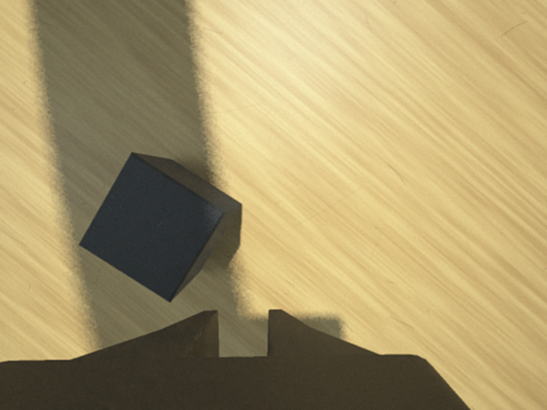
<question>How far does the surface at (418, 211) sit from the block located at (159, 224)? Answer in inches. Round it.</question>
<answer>~5 in</answer>
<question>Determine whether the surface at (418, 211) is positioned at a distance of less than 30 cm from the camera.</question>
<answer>yes</answer>
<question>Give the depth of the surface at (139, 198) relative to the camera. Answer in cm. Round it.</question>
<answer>~12 cm</answer>
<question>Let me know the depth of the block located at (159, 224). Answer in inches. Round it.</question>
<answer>~5 in</answer>
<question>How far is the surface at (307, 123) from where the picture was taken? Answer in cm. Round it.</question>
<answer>~16 cm</answer>
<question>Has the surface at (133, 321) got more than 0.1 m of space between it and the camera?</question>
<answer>yes</answer>
